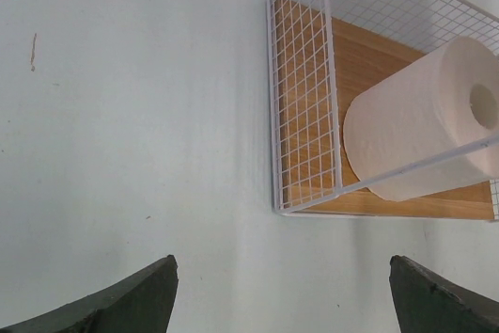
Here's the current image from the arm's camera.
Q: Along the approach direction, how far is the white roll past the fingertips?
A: 0.144m
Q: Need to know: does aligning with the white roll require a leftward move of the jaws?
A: no
